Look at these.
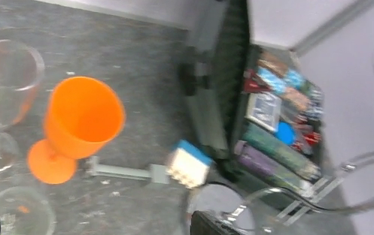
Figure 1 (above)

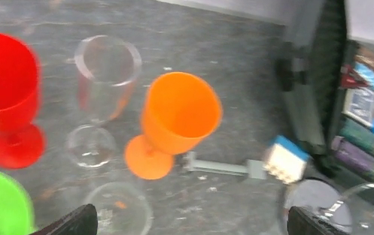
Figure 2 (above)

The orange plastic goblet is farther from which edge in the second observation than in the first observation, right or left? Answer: Left
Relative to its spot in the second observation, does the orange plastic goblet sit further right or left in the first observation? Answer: Left
